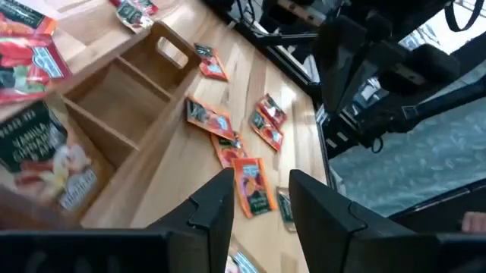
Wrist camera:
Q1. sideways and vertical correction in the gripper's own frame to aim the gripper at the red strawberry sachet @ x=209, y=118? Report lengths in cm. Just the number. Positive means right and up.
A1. (-6, -4)

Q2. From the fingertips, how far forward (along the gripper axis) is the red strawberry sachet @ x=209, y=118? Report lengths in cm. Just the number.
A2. 24

